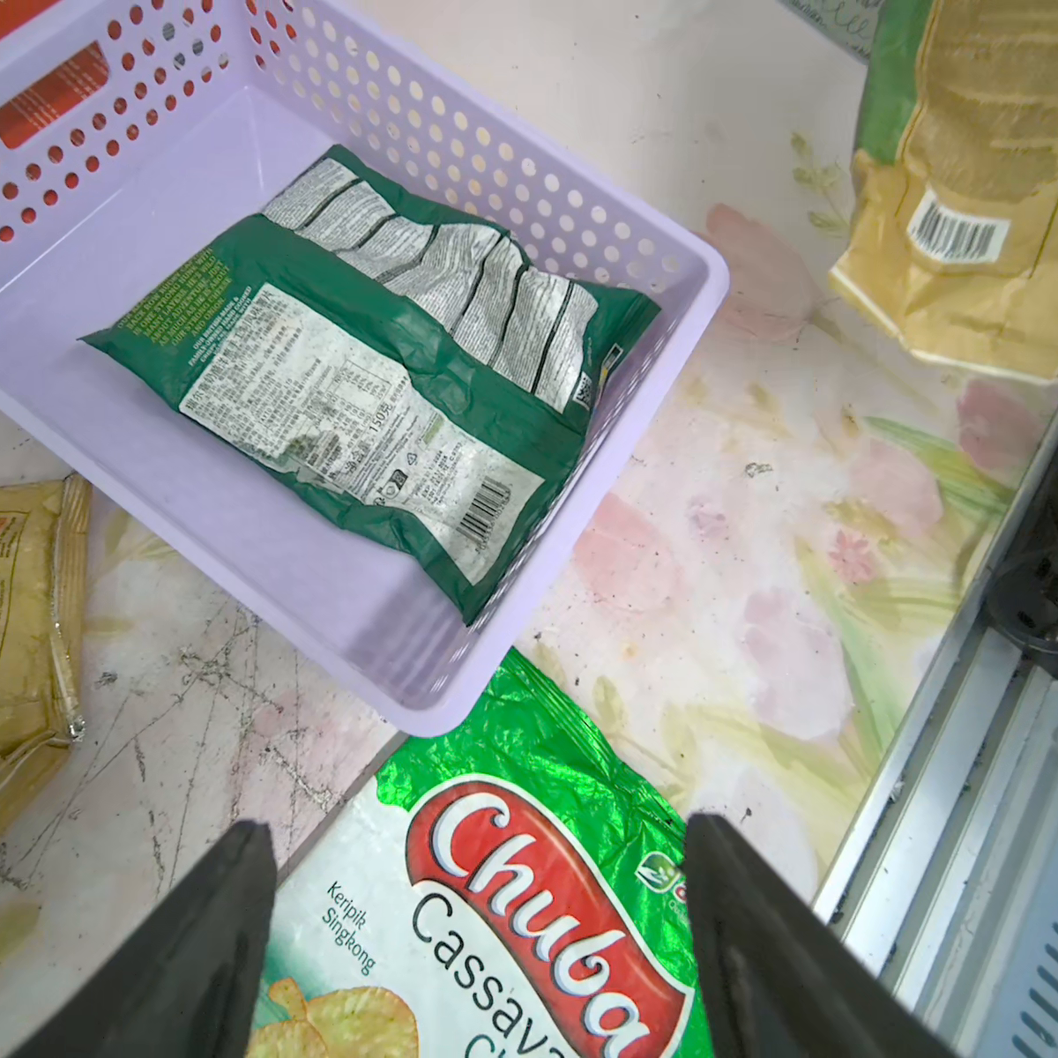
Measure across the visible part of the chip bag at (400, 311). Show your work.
Real size ≈ 16.8 cm
Endpoints: (279, 479), (470, 216)
Apparent size = sqrt((470 - 279)^2 + (479 - 216)^2) = 325 px
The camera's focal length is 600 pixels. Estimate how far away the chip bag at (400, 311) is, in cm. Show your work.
Distance = focal length * real size / apparent size = 600 * 16.8 / 325 = 31.0 cm
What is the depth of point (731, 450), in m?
0.354
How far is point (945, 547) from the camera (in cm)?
35.3
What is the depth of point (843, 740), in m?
0.311
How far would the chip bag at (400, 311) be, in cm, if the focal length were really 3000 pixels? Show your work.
Distance = focal length * real size / apparent size = 3000 * 16.8 / 325 = 155.1 cm
